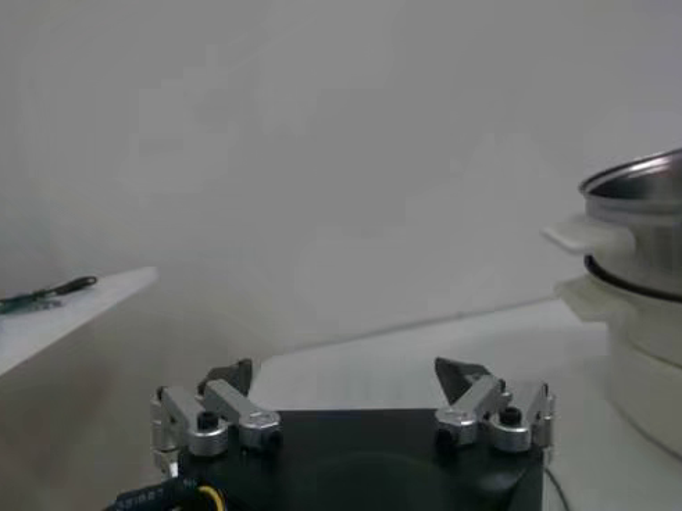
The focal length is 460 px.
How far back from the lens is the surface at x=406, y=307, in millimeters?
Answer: Somewhere near 753 mm.
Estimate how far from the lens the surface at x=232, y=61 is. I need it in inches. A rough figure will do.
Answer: Close to 27 in.
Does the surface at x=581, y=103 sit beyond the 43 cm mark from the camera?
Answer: yep
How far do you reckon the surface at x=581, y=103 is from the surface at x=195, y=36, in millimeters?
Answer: They're about 577 mm apart.
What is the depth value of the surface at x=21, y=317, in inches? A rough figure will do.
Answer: Roughly 21 in.
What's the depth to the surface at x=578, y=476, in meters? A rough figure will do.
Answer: Roughly 0.39 m from the viewpoint.
